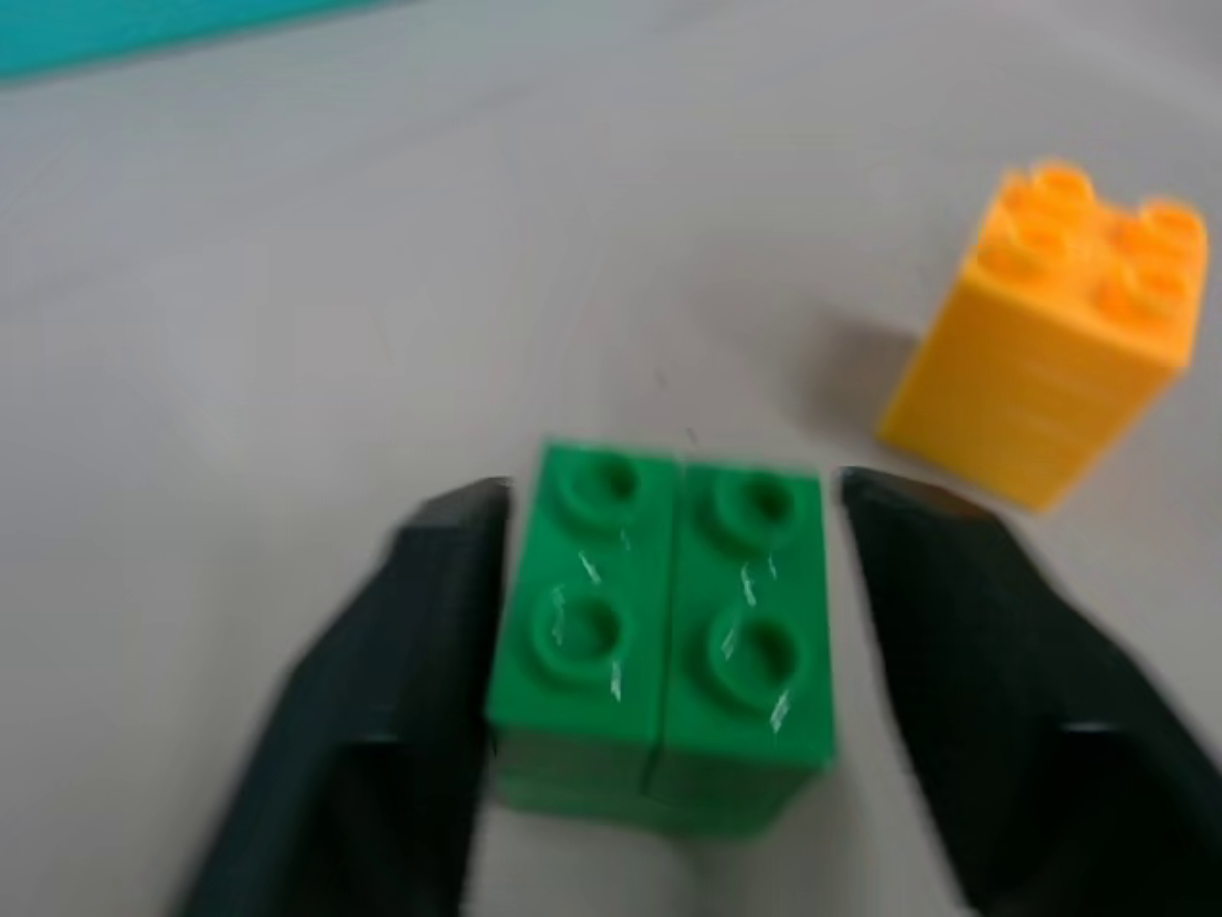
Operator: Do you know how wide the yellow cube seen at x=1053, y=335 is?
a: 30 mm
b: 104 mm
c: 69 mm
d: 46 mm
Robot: a
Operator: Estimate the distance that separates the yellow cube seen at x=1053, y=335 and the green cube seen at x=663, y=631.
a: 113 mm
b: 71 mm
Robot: b
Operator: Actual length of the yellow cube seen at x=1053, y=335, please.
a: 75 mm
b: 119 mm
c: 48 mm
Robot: c
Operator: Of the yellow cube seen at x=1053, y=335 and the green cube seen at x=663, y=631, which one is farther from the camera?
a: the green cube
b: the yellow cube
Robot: b
